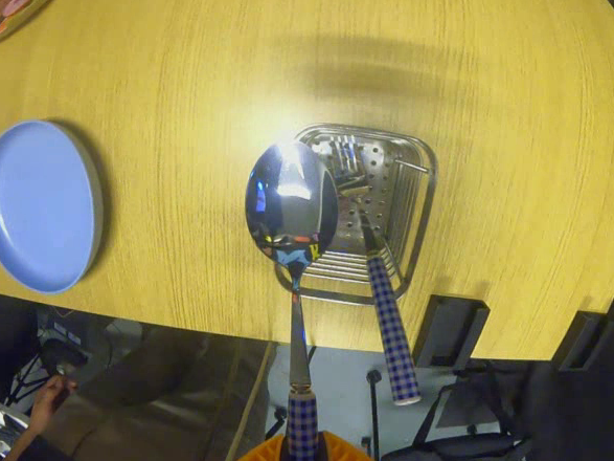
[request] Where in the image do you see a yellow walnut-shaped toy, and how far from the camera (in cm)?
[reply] Not visible.
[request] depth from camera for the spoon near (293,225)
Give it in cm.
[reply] 16.1 cm.
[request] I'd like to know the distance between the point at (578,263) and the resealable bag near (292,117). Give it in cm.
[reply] No resealable bag in view.
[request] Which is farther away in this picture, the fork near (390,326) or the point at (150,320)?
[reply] The point at (150,320).
